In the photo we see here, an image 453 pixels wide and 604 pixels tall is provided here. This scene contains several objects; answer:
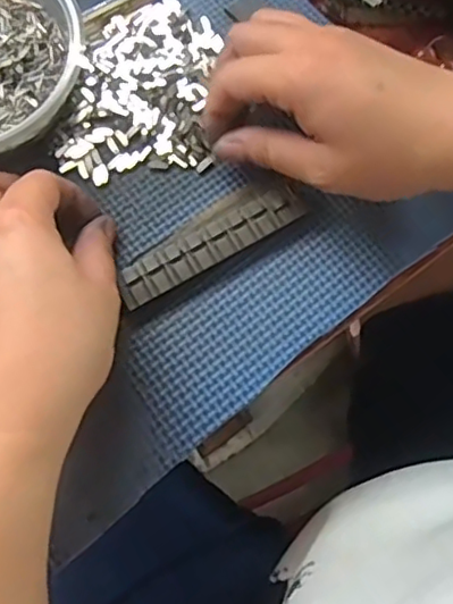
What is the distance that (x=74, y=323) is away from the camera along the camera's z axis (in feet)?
0.82

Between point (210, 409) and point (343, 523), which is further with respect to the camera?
point (343, 523)

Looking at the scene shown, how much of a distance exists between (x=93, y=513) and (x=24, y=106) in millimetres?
193

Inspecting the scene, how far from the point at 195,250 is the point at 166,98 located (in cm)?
8.8

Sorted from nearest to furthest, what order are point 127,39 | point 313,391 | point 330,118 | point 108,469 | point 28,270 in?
point 28,270 → point 330,118 → point 108,469 → point 127,39 → point 313,391

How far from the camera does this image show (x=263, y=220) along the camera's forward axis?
322 mm

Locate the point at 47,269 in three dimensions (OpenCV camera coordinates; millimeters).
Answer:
(-66, -12, 245)

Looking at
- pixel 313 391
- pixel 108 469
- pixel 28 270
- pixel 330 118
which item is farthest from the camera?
pixel 313 391

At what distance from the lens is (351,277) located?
330 mm

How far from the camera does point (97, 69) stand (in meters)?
0.35

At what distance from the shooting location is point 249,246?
0.32 metres

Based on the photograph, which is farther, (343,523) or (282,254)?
(343,523)

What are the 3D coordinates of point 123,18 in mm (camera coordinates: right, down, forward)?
(-57, -156, 358)

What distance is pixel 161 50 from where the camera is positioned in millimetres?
352

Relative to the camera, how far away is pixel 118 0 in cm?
35.7

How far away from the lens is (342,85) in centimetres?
26.9

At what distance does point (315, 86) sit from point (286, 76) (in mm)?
13

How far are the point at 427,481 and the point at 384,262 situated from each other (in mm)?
139

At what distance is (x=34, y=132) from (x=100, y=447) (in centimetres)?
15.1

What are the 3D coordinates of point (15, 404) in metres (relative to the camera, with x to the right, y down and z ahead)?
(-0.071, 0.034, 0.227)

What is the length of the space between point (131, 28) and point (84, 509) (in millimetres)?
245

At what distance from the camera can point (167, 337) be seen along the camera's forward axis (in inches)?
12.41

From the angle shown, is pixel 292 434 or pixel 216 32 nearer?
pixel 216 32
